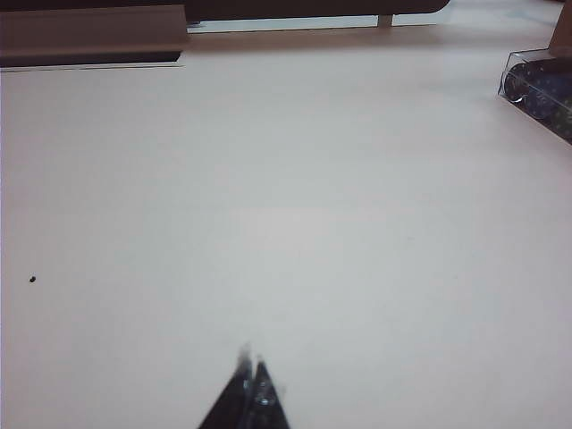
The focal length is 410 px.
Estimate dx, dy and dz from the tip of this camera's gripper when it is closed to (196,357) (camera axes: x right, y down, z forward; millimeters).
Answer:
(-42, 41, 125)

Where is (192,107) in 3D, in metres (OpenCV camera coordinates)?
(-0.115, -0.123, 0.474)

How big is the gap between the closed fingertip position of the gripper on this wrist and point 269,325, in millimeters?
142

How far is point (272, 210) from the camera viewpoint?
31.9 cm

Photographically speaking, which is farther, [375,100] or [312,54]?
[312,54]

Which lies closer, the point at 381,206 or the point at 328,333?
the point at 328,333

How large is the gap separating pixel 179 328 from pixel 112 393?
46mm

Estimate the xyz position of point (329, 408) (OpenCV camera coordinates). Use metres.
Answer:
(0.018, 0.094, 0.196)

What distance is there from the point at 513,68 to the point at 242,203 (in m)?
0.335

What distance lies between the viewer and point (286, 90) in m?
0.504

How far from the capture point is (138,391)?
0.679ft

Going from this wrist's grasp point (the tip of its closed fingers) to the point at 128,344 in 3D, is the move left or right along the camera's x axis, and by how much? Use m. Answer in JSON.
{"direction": "left", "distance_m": 0.082}

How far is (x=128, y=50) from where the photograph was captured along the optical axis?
64.7cm

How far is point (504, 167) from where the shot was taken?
13.91 inches

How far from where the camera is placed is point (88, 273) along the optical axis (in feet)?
0.896

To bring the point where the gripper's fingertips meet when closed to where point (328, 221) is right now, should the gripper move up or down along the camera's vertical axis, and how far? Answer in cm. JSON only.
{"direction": "up", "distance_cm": 3.1}

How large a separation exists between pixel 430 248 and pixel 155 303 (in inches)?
7.25

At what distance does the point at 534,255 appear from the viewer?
27.1 centimetres

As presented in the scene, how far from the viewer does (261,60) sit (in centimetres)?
59.3

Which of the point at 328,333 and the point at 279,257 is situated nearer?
the point at 328,333

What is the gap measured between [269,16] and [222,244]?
19.75 inches

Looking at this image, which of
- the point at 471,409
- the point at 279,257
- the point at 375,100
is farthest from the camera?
the point at 375,100

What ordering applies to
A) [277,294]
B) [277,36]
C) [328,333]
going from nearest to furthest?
1. [328,333]
2. [277,294]
3. [277,36]

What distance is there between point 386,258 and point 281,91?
301mm

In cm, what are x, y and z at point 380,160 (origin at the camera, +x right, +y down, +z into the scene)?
(8.1, -4.8, 37.1)

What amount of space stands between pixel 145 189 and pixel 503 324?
0.284 meters

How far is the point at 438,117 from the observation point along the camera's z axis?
0.433 metres
